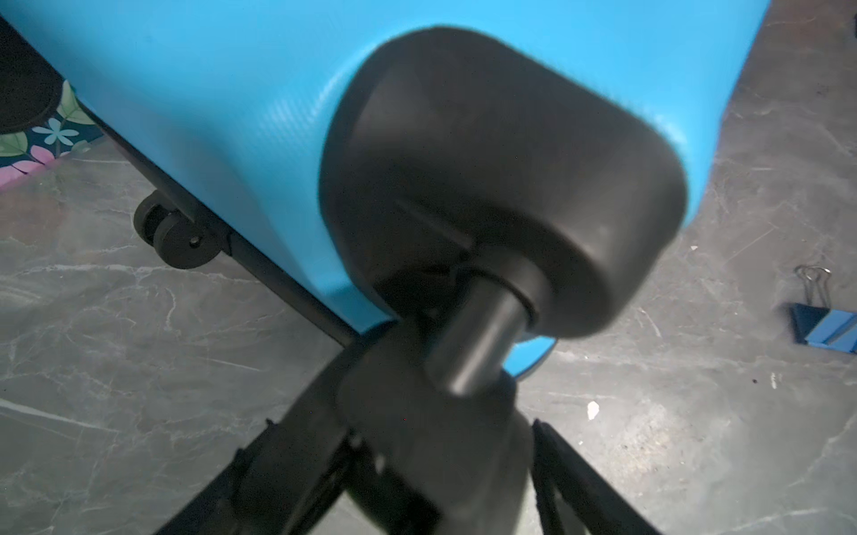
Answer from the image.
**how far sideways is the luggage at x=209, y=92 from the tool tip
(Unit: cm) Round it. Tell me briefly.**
Looks like 5 centimeters to the left.

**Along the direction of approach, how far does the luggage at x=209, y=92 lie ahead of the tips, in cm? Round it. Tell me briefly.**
Around 2 centimeters to go.

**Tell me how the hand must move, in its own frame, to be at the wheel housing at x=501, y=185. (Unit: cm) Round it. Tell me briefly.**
Approximately 2 centimeters to the right, 8 centimeters up and 1 centimeter back.

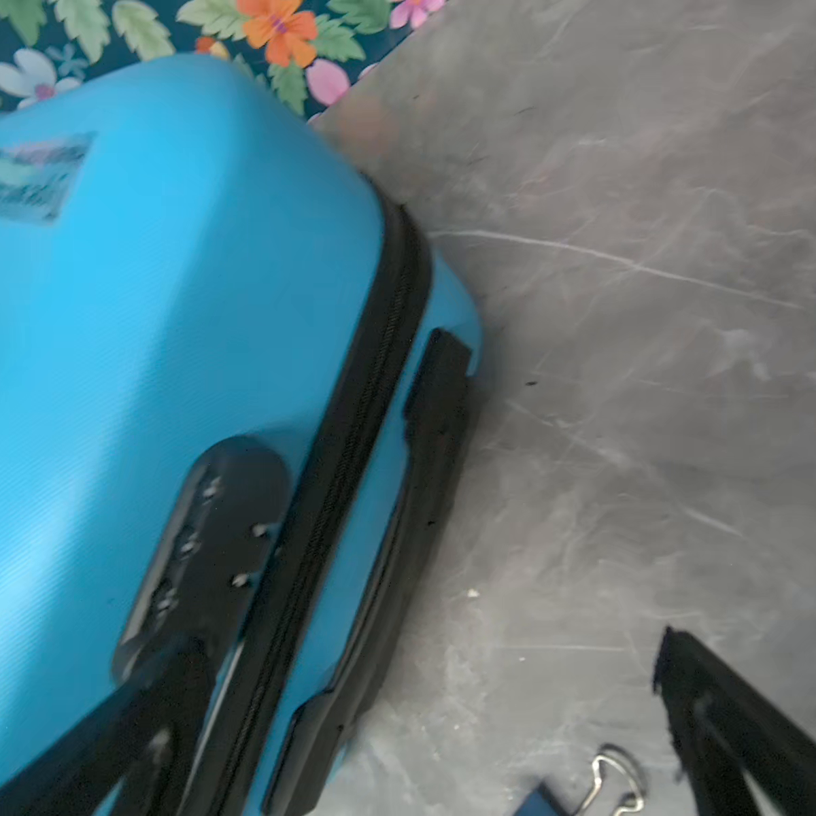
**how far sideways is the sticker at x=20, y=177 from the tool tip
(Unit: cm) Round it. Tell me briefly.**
Looks like 16 centimeters to the left.

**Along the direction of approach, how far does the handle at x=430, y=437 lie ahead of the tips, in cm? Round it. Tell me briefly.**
Around 12 centimeters to go.

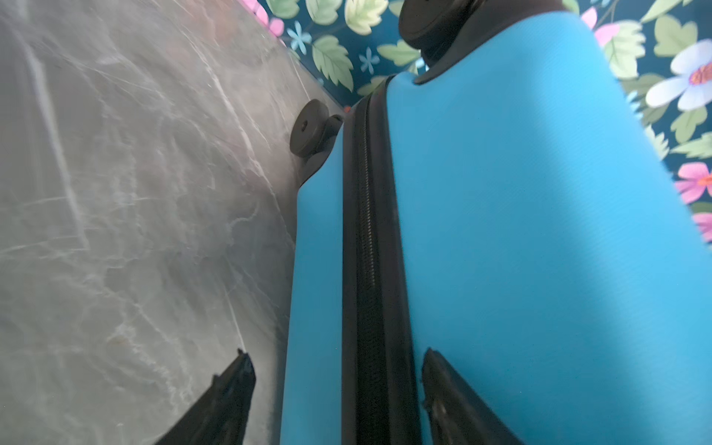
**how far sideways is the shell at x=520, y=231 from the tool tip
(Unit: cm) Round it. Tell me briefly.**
Looks like 6 centimeters to the right.

